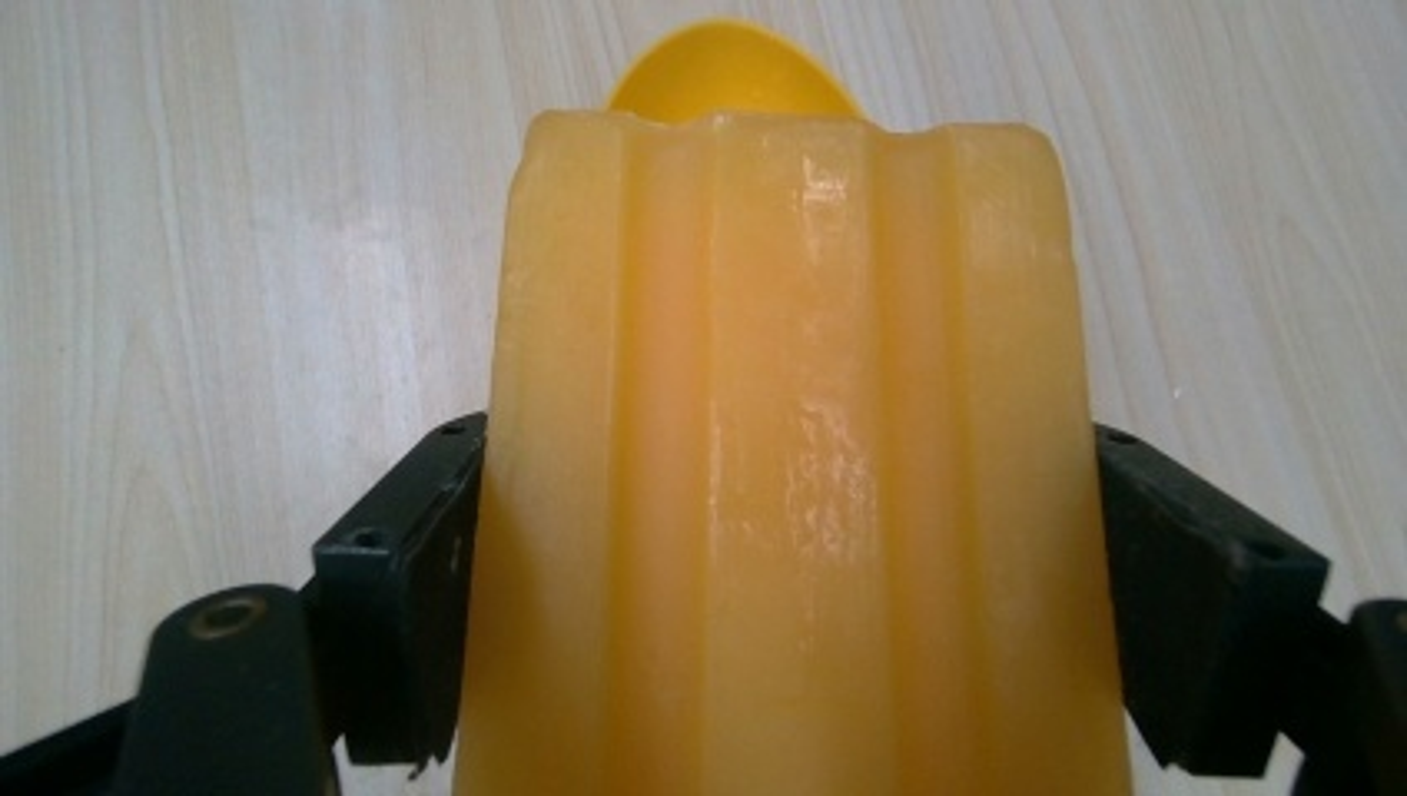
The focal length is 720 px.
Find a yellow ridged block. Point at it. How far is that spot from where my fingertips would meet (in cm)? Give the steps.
Where the fingertips would meet: at (759, 439), depth: about 11.2 cm
Yellow ridged block: at (788, 605), depth: about 7.3 cm
Forward = object depth - fingertip depth = 7.3 - 11.2 = -3.9 cm
Right of the fingertips: about 0.0 cm
Down from the fingertips: about 1.4 cm
Total distance = sqrt(forward^2 + right^2 + down^2) = sqrt((-3.9)^2 + 0.0^2 + 1.4^2) = 4.1 cm
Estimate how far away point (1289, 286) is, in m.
0.225
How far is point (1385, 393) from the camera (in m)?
0.219
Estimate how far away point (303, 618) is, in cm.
6.2
